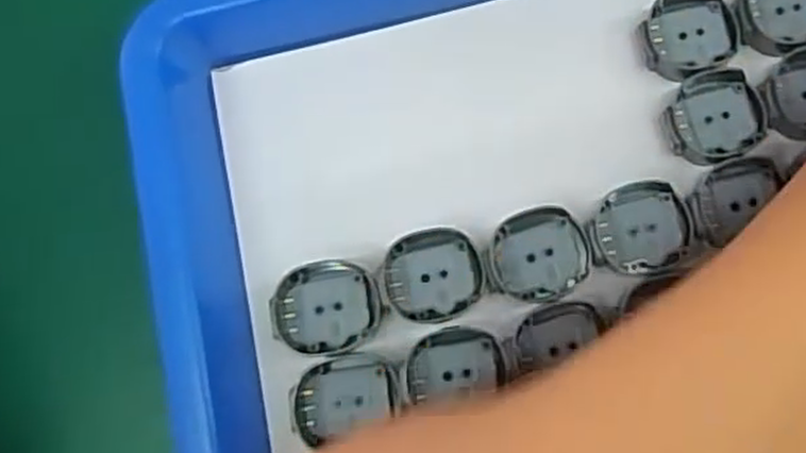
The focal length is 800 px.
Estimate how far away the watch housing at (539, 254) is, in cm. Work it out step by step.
Edges: (488, 255), (590, 255)
Actual size ≈ 2.8 cm
Size in pixels = 590 − 488 = 102 px
Distance = focal length × actual size / size in pixels = 800 × 2.8 / 102 = 22.0 cm
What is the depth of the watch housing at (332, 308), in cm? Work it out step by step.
Edges: (272, 308), (379, 308)
Actual size ≈ 2.9 cm
Size in pixels = 379 − 272 = 107 px
Distance = focal length × actual size / size in pixels = 800 × 2.9 / 107 = 21.7 cm
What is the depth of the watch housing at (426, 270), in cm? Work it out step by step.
Edges: (381, 275), (483, 275)
Actual size ≈ 2.8 cm
Size in pixels = 483 − 381 = 102 px
Distance = focal length × actual size / size in pixels = 800 × 2.8 / 102 = 22.0 cm
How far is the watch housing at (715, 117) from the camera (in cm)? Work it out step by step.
Edges: (667, 133), (760, 102)
Actual size ≈ 2.8 cm
Size in pixels = √((760 − 667)² + (133 − 102)²) = 98 px
Distance = focal length × actual size / size in pixels = 800 × 2.8 / 98 = 22.9 cm
